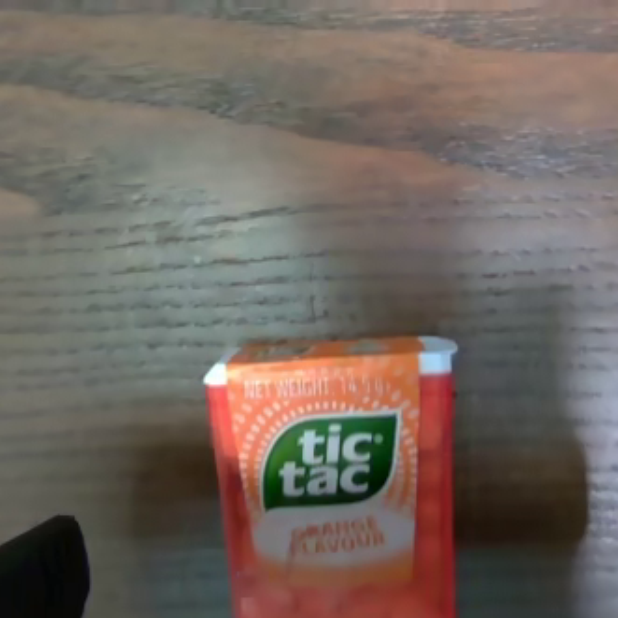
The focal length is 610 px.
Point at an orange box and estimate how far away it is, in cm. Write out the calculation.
Position in the image: (331, 409)
Edge pixels: (223, 505), (450, 505)
Apparent size = 450 - 223 = 227 px
True size ~ 3.6 cm
Distance from the camera = focal length * true size / apparent size = 610 * 3.6 / 227 = 9.7 cm
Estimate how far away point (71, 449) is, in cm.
10.9
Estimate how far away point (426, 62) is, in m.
0.097
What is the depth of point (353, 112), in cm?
9.8
